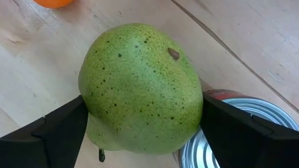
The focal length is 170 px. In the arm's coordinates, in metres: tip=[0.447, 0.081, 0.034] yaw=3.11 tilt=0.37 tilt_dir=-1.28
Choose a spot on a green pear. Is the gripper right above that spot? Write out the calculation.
Green pear: at (141, 88)
Where the gripper would land: (146, 104)
Offset right in the image: about -0.001 m
Offset up in the image: about 0.012 m
Image right, in the arm's axes = (cos(yaw), sin(yaw)) = (cos(3.11), sin(3.11)) = (-1.000, 0.032)
Image up, in the arm's axes = (-sin(yaw), cos(yaw)) = (-0.032, -1.000)
Move = offset right * image right + offset up * image up = -0.001 * (-1.000, 0.032) + 0.012 * (-0.032, -1.000) = (0.001, -0.012) m
Goal = tip + move = (0.447, 0.081) + (0.001, -0.012) = (0.448, 0.069) m
Length of the move = sqrt(0.001^2 + (-0.012)^2) = 0.012 m
Lined up (within 0.02 m)? 0.012 < 0.02, so yes
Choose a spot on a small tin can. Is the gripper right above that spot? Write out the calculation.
Small tin can: at (202, 151)
Where the gripper would land: (146, 104)
Offset right in the image: about 0.038 m
Offset up in the image: about -0.034 m
Image right, in the arm's axes = (cos(yaw), sin(yaw)) = (cos(3.11), sin(3.11)) = (-1.000, 0.032)
Image up, in the arm's axes = (-sin(yaw), cos(yaw)) = (-0.032, -1.000)
Move = offset right * image right + offset up * image up = 0.038 * (-1.000, 0.032) + (-0.034) * (-0.032, -1.000) = (-0.037, 0.035) m
Goal = tip + move = (0.447, 0.081) + (-0.037, 0.035) = (0.410, 0.116) m
Length of the move = sqrt((-0.037)^2 + 0.035^2) = 0.051 m
Lined up (within 0.02 m)? 0.051 >= 0.02, so no
